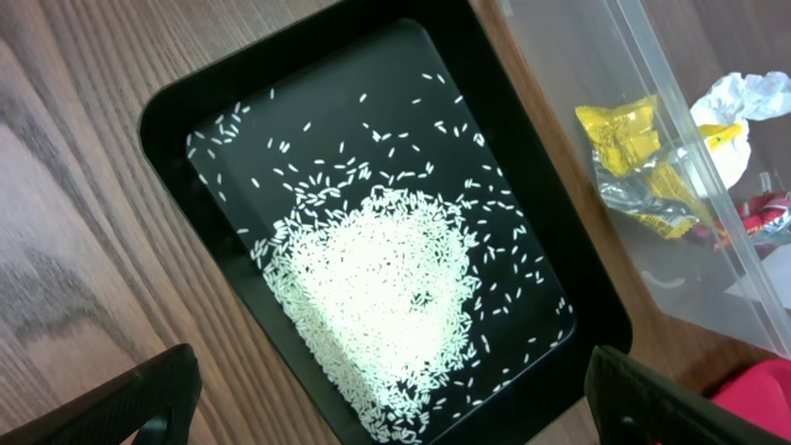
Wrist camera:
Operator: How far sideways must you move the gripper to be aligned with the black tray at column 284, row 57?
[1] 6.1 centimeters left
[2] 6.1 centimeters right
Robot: [1] 6.1 centimeters left
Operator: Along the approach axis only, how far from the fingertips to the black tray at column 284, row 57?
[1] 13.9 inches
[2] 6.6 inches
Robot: [2] 6.6 inches
